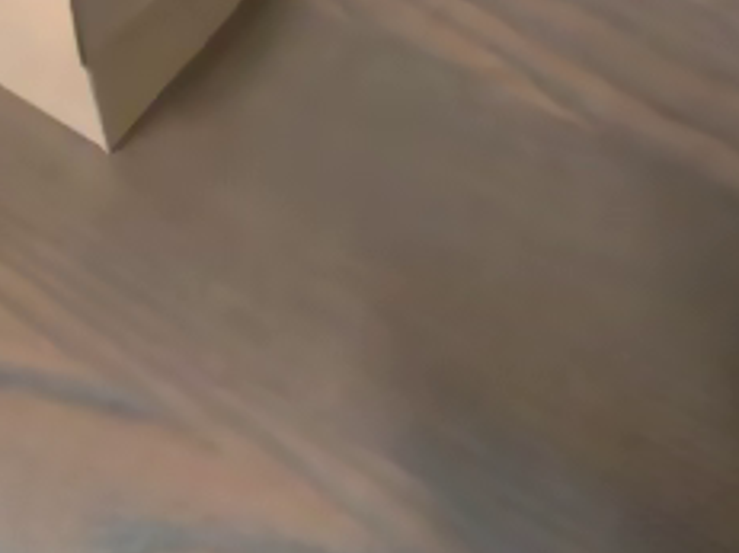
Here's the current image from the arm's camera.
### Q: distance between pixel (7, 484) and pixel (679, 43)? I need it in millimetres.
306mm

### Is it the case that pixel (244, 426) lies farther from the camera than pixel (679, 43)?
Nope

### From the viewpoint of this shot, is pixel (196, 11) under 170mm away?
Nope

### i need the depth for pixel (7, 484)
I need it in millimetres.
331mm

### Range to pixel (215, 94)? I need it in millimetres.
404mm

### What's the depth to pixel (436, 202)? I need it in millimetres.
393mm

### How far does the camera sit from pixel (635, 62)? I need it in millimetres.
428mm

